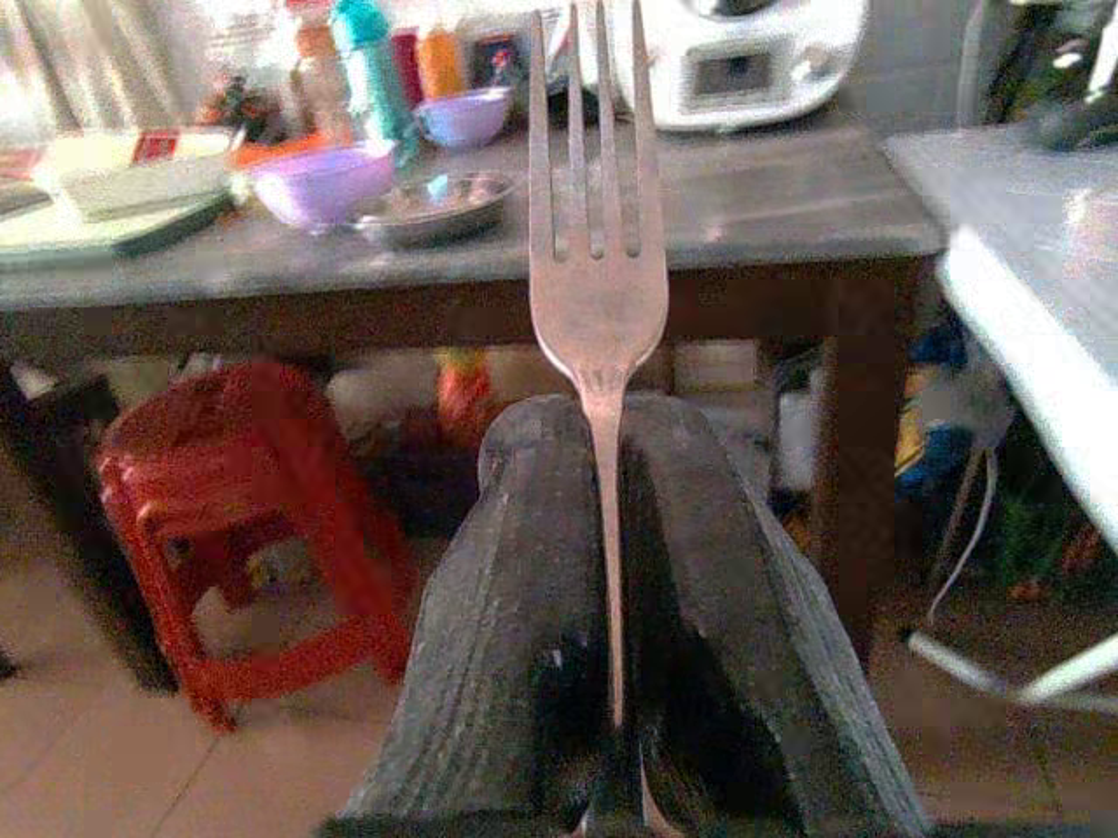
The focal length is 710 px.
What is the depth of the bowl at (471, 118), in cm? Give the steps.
Actual span: about 13.0 cm
Endpoints: (424, 130), (509, 110)
Span in pixels = sqrt((509 - 424)^2 + (130 - 110)^2) = 87 px
Depth = focal length * actual span / span in pixels = 710 * 13.0 / 87 = 106.1 cm
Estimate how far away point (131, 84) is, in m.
1.255
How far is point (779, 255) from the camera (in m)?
0.515
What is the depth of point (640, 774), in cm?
6.8
